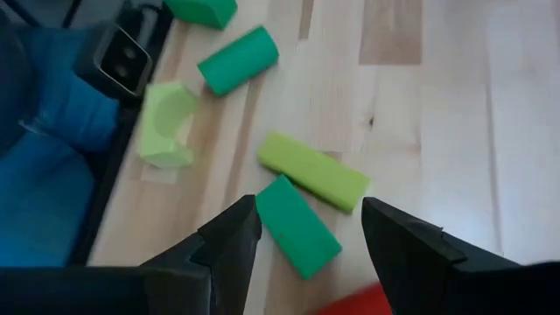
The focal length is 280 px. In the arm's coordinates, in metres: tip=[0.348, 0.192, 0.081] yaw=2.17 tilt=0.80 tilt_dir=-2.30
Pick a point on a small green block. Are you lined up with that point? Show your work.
Small green block: pixel (306, 241)
Spot straight below the gripper: (329, 234)
Error right in the picture ≈ -0.013 m
Error up in the picture ≈ -0.003 m
Picture right, in the arm's axes = (cos(yaw), sin(yaw)) = (cos(2.17), sin(2.17)) = (-0.564, 0.826)
Picture up, in the arm's axes = (-sin(yaw), cos(yaw)) = (-0.826, -0.564)
Move = error right × picture right + error up × picture up = -0.013 × (-0.564, 0.826) + (-0.003) × (-0.826, -0.564) = (0.010, -0.009) m
Target = tip + move = (0.348, 0.192) + (0.010, -0.009) = (0.358, 0.183) m
Length of the move = √(0.010² + (-0.009)²) = 0.013 m
Lined up (within 0.02 m)? 0.013 < 0.02, so yes
